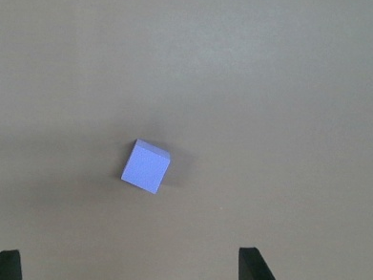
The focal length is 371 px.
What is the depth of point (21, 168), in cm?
64.0
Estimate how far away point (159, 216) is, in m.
0.650
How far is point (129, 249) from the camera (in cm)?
65.7
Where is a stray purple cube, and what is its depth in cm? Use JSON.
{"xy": [147, 166], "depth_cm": 58.0}
